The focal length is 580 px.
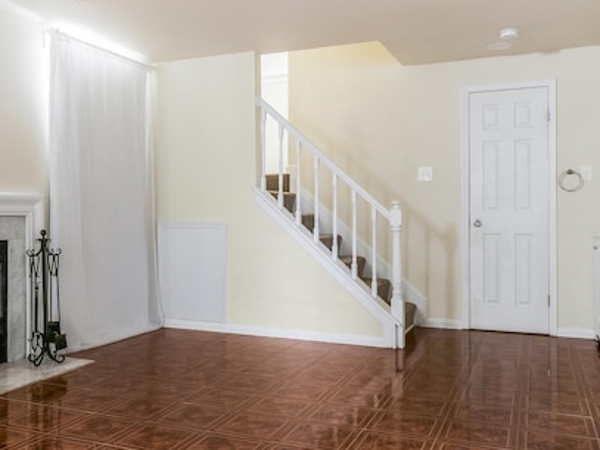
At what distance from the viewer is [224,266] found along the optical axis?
16.9ft

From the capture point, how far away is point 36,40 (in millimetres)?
4039

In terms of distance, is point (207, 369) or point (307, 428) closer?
point (307, 428)

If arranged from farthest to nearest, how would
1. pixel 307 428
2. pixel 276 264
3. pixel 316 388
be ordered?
pixel 276 264, pixel 316 388, pixel 307 428

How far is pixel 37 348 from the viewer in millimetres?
3985

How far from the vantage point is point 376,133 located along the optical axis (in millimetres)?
5614

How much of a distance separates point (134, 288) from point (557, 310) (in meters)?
3.61

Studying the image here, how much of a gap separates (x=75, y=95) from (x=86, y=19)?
57 cm

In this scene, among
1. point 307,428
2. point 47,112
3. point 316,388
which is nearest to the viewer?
point 307,428

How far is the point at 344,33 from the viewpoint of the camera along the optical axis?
4.43 m

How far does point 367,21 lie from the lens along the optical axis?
4182 mm

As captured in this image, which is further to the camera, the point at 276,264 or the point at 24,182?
the point at 276,264

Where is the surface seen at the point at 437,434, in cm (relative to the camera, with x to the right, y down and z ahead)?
(62, 96, 271)

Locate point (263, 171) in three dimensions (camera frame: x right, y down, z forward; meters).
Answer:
(-0.33, -0.47, 5.11)

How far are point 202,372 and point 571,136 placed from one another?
3.61 meters

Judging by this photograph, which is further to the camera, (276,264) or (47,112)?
(276,264)

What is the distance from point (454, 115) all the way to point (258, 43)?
1.92 meters

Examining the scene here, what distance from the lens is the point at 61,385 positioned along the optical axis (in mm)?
3389

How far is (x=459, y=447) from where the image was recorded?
2.55m

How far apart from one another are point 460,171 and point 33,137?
3601 mm

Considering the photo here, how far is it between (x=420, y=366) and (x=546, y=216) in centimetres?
201

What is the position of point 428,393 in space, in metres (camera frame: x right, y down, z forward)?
(0.72, 0.96, 3.37)

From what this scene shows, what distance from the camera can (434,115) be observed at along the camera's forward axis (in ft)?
17.8
